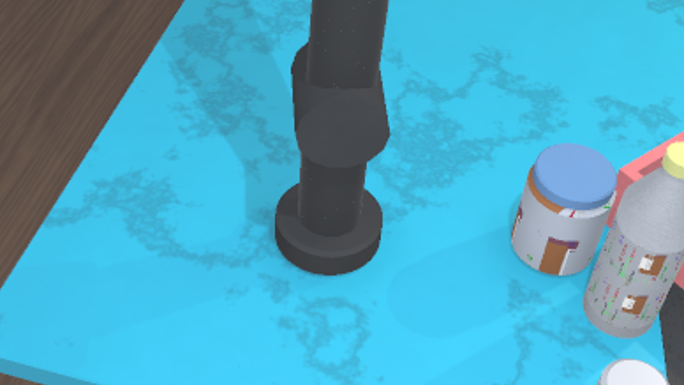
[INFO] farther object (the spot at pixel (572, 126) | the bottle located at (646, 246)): the spot at pixel (572, 126)
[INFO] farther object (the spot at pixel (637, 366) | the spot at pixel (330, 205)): the spot at pixel (330, 205)
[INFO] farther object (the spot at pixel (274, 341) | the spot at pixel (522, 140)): the spot at pixel (522, 140)
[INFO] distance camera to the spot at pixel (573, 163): 94.5 centimetres
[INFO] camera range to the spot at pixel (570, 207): 92.0 centimetres
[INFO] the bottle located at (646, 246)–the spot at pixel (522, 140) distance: 29.3 centimetres
